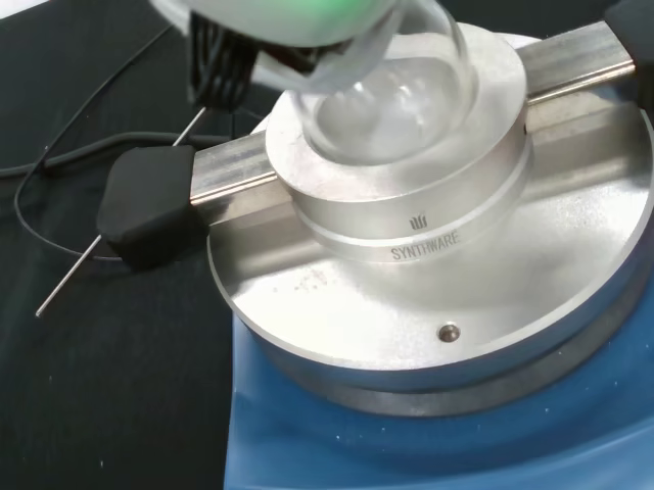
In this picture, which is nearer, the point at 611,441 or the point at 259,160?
the point at 611,441

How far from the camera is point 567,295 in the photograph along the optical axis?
6.24 inches

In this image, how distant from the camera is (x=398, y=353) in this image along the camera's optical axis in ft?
0.535

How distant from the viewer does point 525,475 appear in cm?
16.2

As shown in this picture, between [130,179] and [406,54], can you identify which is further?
[130,179]

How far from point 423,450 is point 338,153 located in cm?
8.8

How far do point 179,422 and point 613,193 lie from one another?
0.203m

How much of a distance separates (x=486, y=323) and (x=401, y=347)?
23 millimetres

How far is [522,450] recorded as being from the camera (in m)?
0.167

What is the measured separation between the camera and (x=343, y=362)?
166mm

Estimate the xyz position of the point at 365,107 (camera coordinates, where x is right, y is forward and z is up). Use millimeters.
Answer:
(10, 177, 39)

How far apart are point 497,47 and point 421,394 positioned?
0.335ft

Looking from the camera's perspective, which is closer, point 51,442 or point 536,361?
point 536,361

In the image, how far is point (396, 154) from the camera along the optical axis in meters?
0.171

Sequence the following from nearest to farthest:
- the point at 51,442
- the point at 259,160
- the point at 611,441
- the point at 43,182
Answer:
the point at 611,441 → the point at 259,160 → the point at 51,442 → the point at 43,182

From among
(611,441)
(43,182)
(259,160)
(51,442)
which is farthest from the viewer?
(43,182)

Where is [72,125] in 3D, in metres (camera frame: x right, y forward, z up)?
(-0.196, 0.478, 0.092)

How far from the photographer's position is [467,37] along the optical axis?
0.188 metres

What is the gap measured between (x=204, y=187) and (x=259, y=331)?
0.159 feet

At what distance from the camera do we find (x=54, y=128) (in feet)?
1.587

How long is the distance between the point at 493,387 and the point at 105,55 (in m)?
0.477

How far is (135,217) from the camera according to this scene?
191mm

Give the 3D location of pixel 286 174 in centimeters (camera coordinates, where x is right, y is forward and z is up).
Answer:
(-1.2, 17.9, 2.1)
